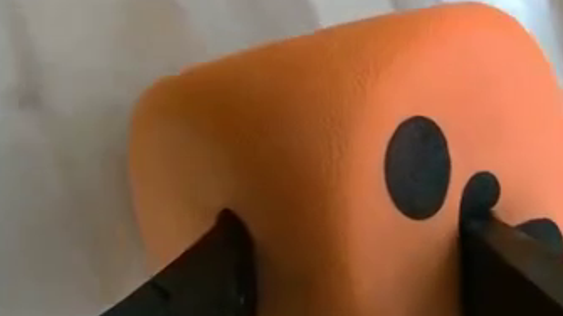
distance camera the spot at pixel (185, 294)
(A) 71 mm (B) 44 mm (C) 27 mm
(A)
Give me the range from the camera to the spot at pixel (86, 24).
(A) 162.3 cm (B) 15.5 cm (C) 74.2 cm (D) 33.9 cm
(B)
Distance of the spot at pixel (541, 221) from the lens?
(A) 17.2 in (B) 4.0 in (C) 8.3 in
(B)
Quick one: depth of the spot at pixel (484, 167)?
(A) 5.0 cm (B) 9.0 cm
(B)
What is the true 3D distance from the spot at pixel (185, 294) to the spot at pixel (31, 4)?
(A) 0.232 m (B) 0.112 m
(B)
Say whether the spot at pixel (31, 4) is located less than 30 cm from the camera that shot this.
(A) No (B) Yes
(B)
